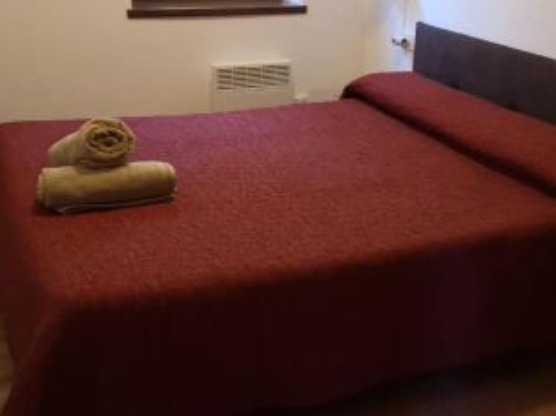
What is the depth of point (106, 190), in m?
1.895
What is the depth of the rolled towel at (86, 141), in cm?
190.4
